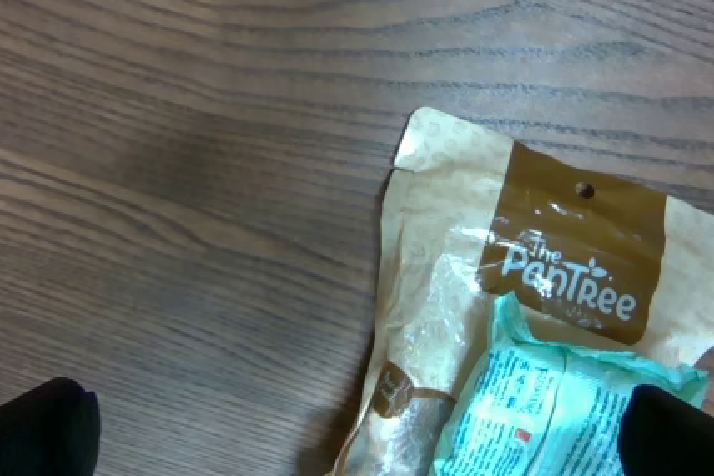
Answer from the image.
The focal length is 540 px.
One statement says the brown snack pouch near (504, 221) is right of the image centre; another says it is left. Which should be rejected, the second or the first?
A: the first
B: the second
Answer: B
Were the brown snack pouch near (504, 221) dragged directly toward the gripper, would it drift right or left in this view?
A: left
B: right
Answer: A
